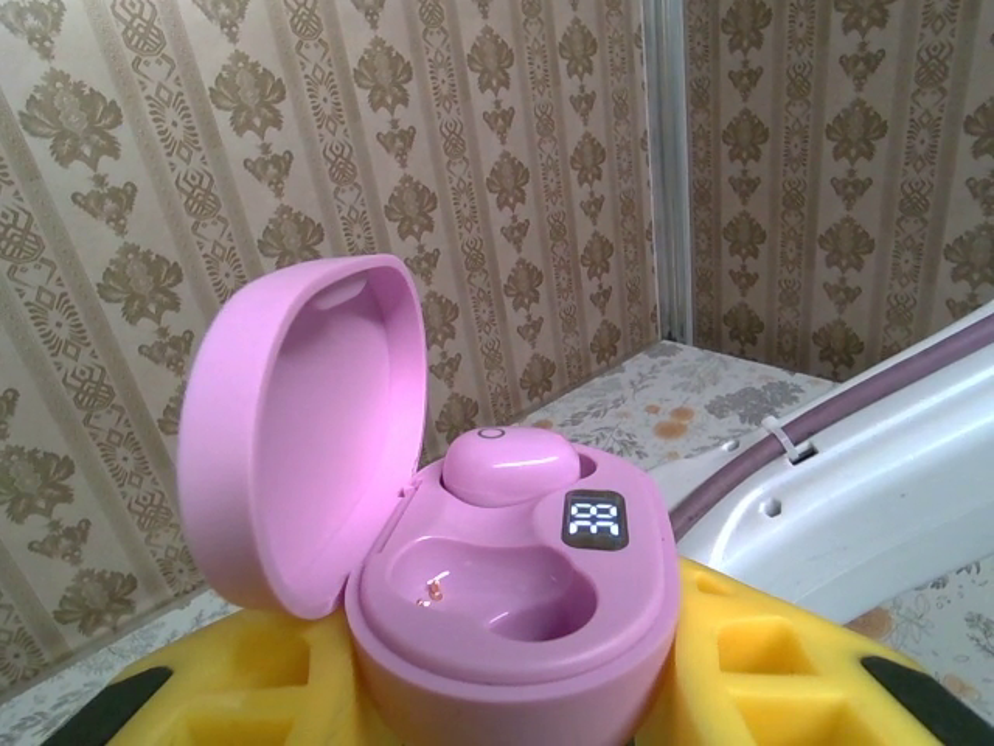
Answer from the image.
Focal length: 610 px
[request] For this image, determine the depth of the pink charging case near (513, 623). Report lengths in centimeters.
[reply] about 7.2 centimeters
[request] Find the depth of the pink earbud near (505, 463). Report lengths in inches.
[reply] about 3.5 inches
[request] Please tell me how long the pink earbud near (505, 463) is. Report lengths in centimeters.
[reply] about 2.1 centimeters
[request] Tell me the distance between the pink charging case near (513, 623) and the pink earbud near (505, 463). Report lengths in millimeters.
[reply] about 23 millimeters
